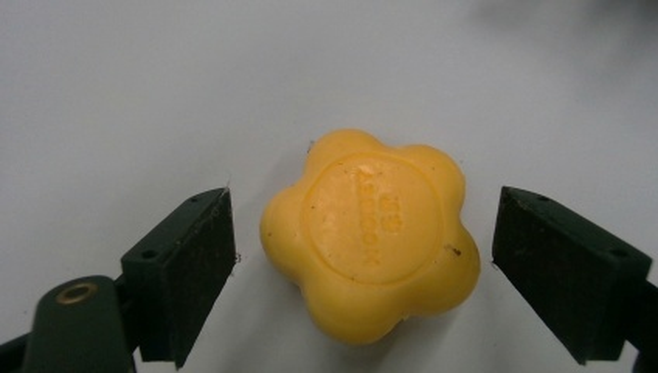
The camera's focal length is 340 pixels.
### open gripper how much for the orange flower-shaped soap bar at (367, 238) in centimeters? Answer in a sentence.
The orange flower-shaped soap bar at (367, 238) measures 6 cm across.

